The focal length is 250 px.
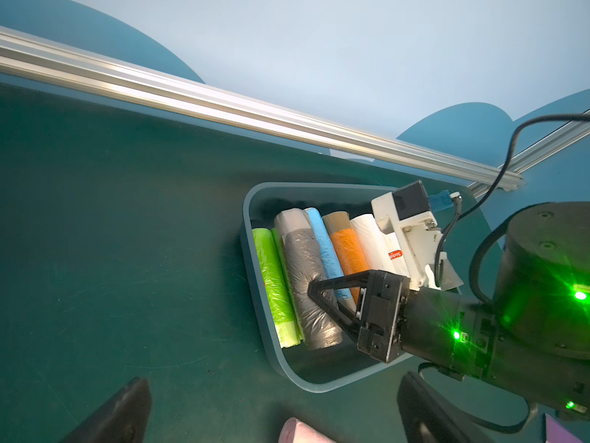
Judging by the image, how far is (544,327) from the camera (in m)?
0.144

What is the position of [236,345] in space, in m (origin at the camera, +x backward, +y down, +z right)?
(-0.290, 0.143, -0.073)

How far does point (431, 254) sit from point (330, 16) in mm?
316

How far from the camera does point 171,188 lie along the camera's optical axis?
341 mm

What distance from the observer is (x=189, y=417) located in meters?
0.237

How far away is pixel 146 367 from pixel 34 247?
171 mm

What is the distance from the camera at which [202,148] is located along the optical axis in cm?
39.8

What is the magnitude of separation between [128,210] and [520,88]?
0.704 metres

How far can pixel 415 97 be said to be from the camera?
1.601 feet

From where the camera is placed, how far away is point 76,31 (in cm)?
28.8

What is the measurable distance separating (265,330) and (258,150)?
30.0cm

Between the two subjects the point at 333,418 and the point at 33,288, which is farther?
the point at 333,418

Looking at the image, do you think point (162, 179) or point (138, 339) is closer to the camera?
point (138, 339)

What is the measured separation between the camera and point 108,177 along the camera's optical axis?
0.307m

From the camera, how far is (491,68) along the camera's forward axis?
0.473m

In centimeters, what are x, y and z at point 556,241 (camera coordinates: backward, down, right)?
(-14.5, 1.1, 13.8)

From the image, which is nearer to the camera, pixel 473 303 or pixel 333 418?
pixel 473 303
